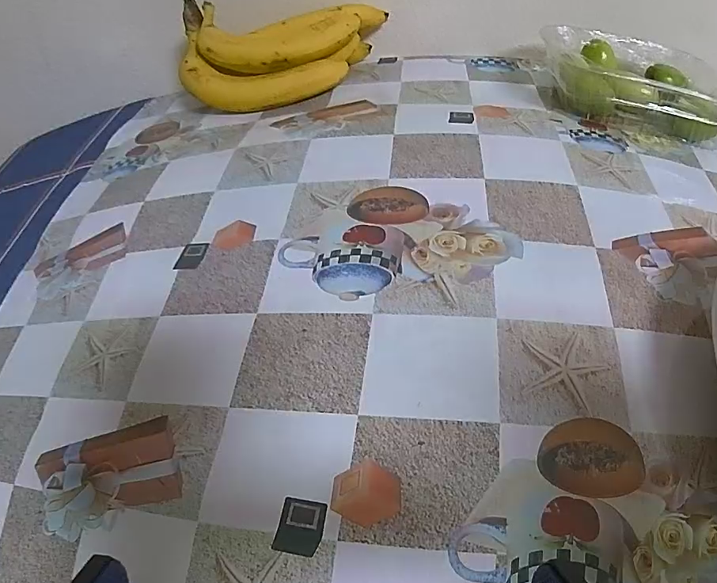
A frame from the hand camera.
[request] Looking at this photo, what's the depth of pixel x=62, y=52?
[reply] Roughly 0.52 m.
[request] Is pixel x=260, y=313 more remote from the camera than pixel x=532, y=169?
[reply] No.
[request] So how far away from us is pixel x=208, y=494 in this picture?
[reply] Somewhere near 0.20 m.
[request] Report the point-to-point distance between pixel x=469, y=275 and pixel x=616, y=571.
[reply] Estimated: 0.17 m.
[request] what is distance of pixel x=469, y=275 to the camera
[reply] Close to 0.27 m.
[request] Can you tell how far pixel x=616, y=571 is from the camera?
[reply] That's 0.16 m.
[request] the camera and pixel x=701, y=316 less than 0.58 m apart?
[reply] Yes.
